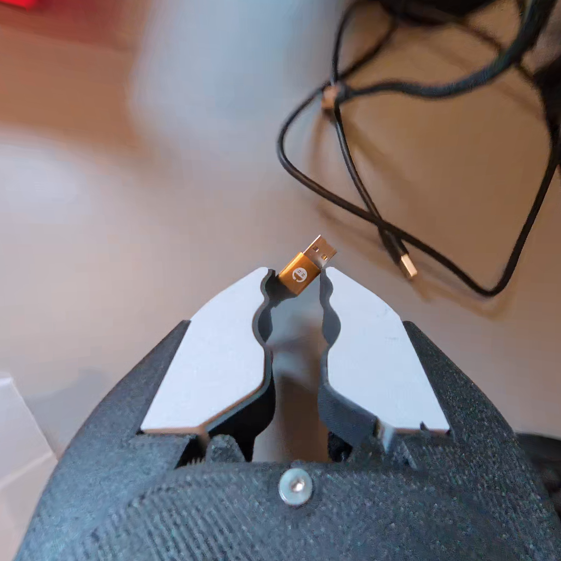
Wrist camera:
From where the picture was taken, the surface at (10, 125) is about 161 mm away.
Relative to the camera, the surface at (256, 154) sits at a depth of 179 mm.
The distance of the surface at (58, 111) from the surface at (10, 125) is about 24 mm.
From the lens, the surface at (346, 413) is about 66 mm away.
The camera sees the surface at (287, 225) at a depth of 173 mm.
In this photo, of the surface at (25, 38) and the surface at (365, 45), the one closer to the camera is the surface at (25, 38).
